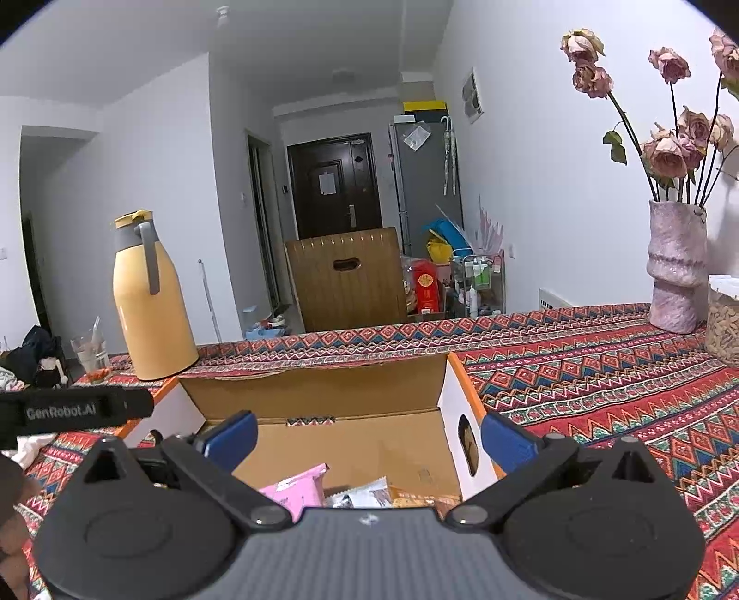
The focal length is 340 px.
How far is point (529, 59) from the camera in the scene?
0.979m

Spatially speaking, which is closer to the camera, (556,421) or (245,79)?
(556,421)

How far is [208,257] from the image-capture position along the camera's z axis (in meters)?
2.629

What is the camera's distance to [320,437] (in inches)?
14.13

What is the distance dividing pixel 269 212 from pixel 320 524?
414.2 cm

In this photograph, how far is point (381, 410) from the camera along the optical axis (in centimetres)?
37.9

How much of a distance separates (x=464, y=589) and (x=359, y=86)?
4821 mm

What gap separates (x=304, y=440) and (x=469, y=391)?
0.608 ft

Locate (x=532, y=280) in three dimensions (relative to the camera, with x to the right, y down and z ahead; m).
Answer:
(0.790, -0.257, 1.539)

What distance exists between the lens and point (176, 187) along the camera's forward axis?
2408 millimetres

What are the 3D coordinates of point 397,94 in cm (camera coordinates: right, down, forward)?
(35.7, -316.0, 375.9)

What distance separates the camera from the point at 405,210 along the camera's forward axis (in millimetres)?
2906

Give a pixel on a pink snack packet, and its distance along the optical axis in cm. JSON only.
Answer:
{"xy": [295, 491], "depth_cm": 23.3}

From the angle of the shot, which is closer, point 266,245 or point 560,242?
point 560,242

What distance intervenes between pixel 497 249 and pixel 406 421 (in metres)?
1.926

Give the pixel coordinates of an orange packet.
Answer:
(426, 501)

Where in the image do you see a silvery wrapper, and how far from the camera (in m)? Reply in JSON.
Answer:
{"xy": [365, 496], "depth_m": 0.239}

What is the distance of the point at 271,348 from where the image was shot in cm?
63.5

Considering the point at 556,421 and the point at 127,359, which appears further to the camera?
the point at 127,359

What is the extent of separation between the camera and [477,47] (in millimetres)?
1471
